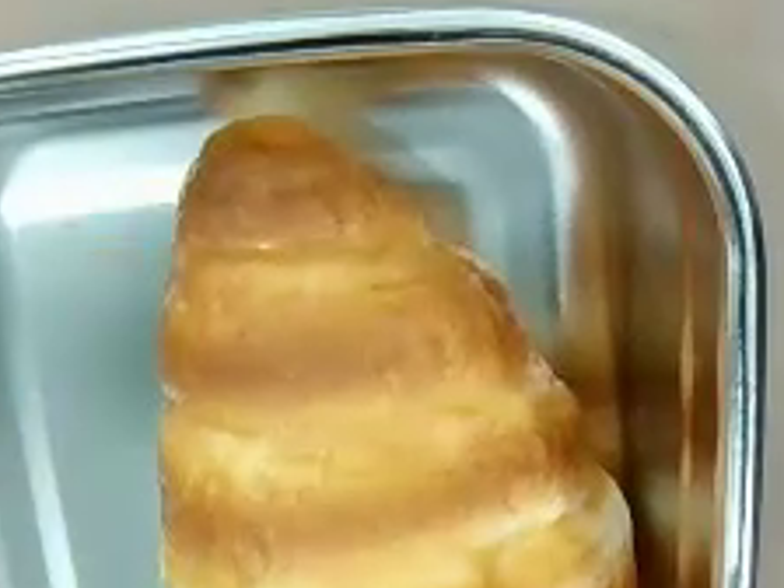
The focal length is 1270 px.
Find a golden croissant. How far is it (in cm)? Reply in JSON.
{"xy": [383, 572], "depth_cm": 16.2}
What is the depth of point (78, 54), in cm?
12.7
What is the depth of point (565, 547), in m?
0.169
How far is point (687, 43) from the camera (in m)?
0.178
